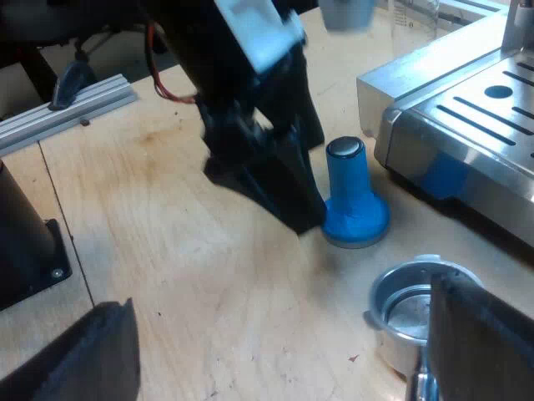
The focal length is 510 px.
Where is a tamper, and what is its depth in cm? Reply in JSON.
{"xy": [355, 196], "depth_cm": 33.8}
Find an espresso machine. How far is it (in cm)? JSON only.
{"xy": [467, 117], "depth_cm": 34.6}
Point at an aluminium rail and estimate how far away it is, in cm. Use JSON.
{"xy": [100, 98], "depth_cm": 57.2}
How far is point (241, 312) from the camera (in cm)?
33.2
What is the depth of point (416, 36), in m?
0.49
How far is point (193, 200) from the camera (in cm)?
42.9
